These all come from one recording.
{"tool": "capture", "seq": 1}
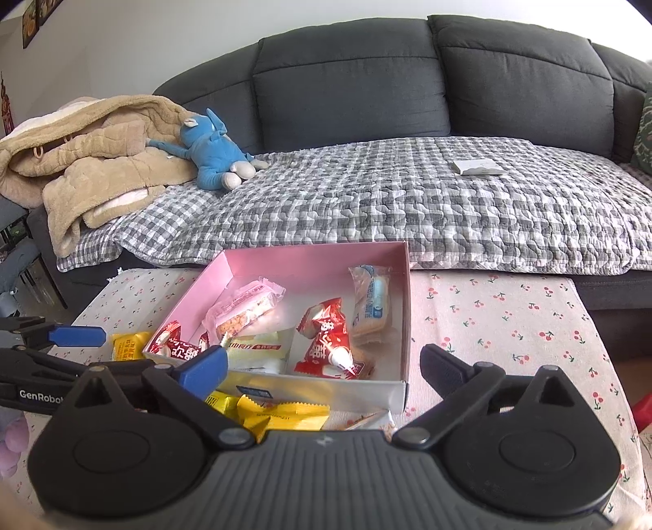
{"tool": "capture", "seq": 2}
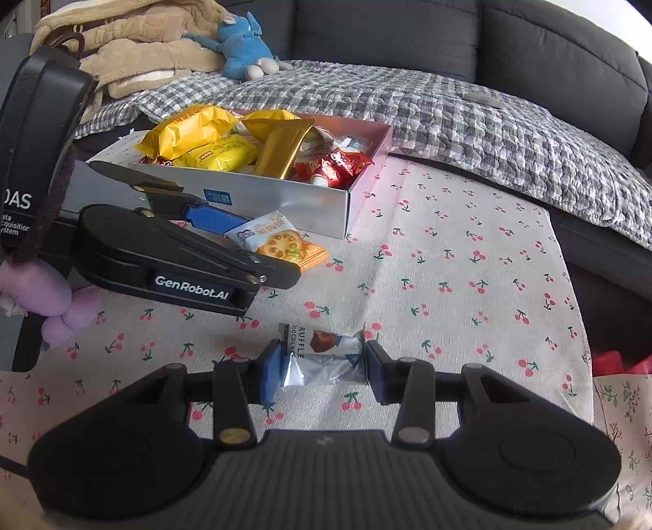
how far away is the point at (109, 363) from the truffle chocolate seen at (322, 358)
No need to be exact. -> around 15 centimetres
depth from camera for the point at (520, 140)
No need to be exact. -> around 32 centimetres
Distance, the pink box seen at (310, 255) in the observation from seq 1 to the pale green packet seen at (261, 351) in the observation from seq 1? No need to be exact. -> around 15 centimetres
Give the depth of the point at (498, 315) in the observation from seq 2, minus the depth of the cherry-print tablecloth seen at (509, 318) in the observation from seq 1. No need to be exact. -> -8 centimetres
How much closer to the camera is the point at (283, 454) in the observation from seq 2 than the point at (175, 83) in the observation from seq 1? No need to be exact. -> 88 centimetres
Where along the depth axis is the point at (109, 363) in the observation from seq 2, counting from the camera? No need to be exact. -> around 16 centimetres
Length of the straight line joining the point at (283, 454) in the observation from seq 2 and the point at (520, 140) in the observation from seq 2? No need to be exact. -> around 45 centimetres
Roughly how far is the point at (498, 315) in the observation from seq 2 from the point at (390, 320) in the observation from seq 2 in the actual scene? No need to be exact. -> around 9 centimetres
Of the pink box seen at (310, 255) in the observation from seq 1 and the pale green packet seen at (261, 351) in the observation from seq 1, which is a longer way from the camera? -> the pink box
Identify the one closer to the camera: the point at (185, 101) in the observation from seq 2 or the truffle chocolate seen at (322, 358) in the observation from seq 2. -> the truffle chocolate seen at (322, 358) in the observation from seq 2
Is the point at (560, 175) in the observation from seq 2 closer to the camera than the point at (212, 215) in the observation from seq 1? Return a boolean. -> true
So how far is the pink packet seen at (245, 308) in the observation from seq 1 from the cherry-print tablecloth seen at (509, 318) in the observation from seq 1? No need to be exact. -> around 29 centimetres
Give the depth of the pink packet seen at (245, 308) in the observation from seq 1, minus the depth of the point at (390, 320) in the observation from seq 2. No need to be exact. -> 13 centimetres
